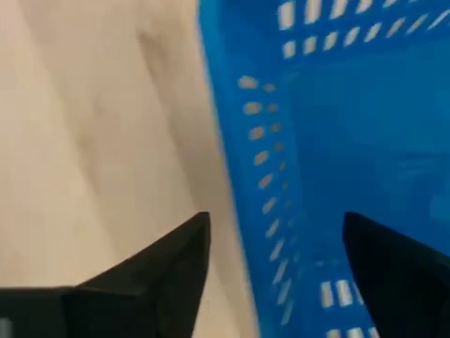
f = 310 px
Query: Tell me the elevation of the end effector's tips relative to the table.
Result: 0.9 inches
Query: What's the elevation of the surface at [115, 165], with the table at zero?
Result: 0.0 inches
